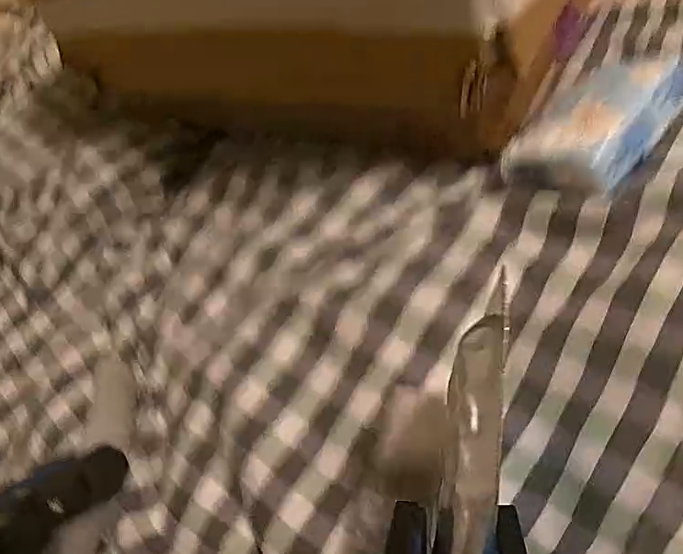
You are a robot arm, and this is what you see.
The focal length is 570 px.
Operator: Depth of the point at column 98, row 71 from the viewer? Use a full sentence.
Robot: The depth of the point at column 98, row 71 is 30.7 cm.
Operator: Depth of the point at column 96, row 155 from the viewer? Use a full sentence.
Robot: The depth of the point at column 96, row 155 is 31.1 cm.
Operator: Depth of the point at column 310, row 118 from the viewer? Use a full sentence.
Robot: The depth of the point at column 310, row 118 is 26.3 cm.
